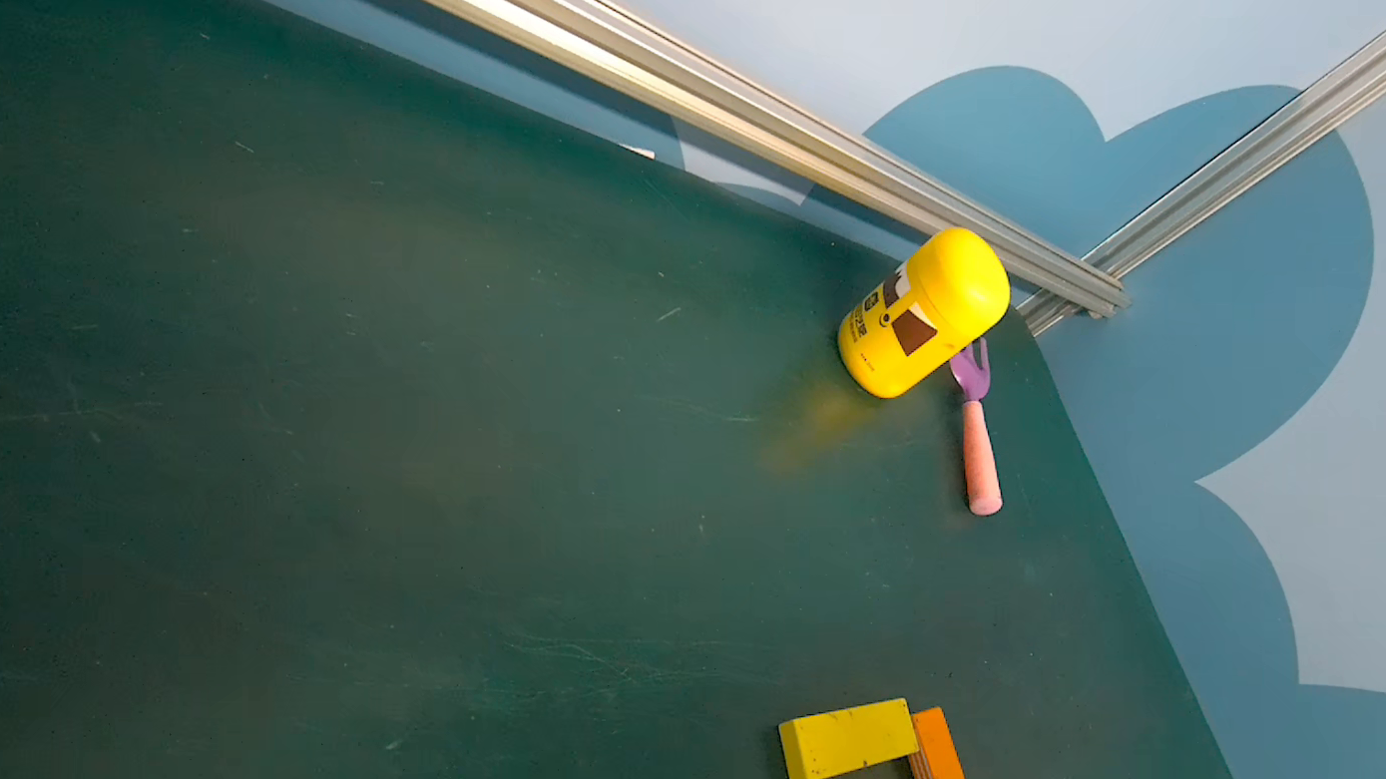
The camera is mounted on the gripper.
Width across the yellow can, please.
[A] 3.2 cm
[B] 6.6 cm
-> B
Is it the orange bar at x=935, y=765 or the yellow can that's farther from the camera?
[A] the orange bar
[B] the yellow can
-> B
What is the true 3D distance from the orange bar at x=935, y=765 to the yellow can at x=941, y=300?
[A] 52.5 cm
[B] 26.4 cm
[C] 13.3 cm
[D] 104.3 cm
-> B
